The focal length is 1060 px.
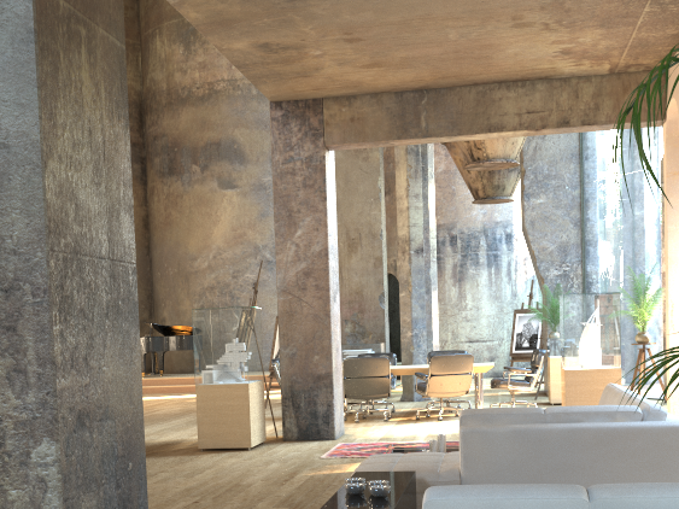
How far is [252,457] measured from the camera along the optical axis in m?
10.5

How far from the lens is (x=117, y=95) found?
549 centimetres

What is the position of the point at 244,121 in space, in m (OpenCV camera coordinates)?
(-2.32, -3.18, 26.32)

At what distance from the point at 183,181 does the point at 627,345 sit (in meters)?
23.4

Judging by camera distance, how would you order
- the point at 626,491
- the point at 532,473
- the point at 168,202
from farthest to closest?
the point at 168,202, the point at 532,473, the point at 626,491

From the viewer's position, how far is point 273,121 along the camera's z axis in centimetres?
1231

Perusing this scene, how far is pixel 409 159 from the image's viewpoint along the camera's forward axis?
18179 mm

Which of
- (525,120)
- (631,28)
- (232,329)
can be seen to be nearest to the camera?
(631,28)

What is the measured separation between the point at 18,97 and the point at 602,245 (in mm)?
40749

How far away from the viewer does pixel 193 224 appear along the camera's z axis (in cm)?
2640

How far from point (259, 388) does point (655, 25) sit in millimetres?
5371

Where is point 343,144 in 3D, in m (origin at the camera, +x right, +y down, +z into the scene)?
(0.03, -1.21, 12.17)

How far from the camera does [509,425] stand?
256 inches

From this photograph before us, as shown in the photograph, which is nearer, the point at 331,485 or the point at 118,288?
the point at 118,288

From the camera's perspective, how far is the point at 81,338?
188 inches

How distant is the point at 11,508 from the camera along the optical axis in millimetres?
4440

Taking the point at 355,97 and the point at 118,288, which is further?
the point at 355,97

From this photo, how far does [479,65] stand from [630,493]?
829cm

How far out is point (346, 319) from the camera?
19042 millimetres

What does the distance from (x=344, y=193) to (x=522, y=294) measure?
7.82 meters

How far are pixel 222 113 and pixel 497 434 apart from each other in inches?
817

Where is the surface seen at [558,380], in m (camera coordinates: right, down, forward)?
(3.29, 1.90, 15.98)

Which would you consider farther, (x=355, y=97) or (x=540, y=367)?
(x=540, y=367)
